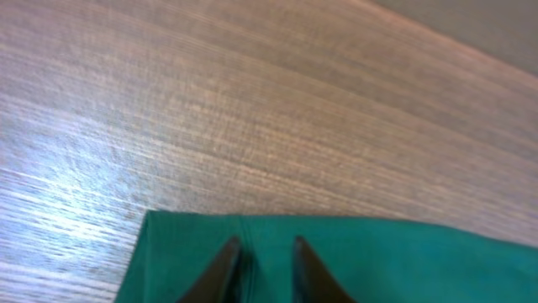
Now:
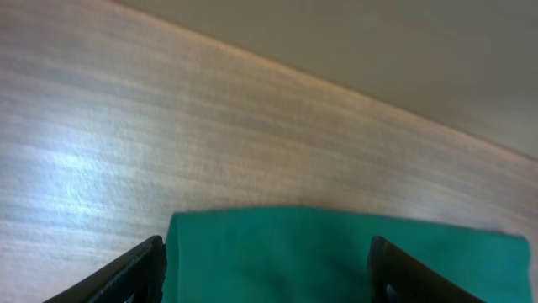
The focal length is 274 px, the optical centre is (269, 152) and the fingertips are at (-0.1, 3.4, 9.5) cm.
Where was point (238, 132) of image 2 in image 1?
[288, 77]
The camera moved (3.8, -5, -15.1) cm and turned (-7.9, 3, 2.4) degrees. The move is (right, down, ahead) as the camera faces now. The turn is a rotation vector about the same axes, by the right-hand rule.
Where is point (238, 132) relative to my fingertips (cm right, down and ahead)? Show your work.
Same point in image 1: (288, 77)
Lens distortion: small
Without the rotation = (288, 77) rotated by (7.9, -3, -2.4) degrees = (270, 34)
Shift in y = 34 − 132 = -98 px
Pixels from centre = 34 − 152 = -118 px
Depth = (focal length × move down − pixels from centre × move ahead) / shift = (274 × (-5) − (-118) × (-15.1)) / (-98) = (-1370 − 1781.8) / (-98) = -3151.8 / (-98) = 32.2 cm
Right of the camera = (x − centre x) × depth / focal length = (238 − 269) × 32.2 / 274 = -3.6 cm
Down from the camera = (y − centre y) × depth / focal length = (132 − 152) × 32.2 / 274 = -2.4 cm
From the fingertips = (right, down, depth) − fingertips = (-3.6, -2.4, 32.2) − (-0.1, 3.4, 9.5) = (-3.5, -5.8, 22.7) cm
Between the fingers? no
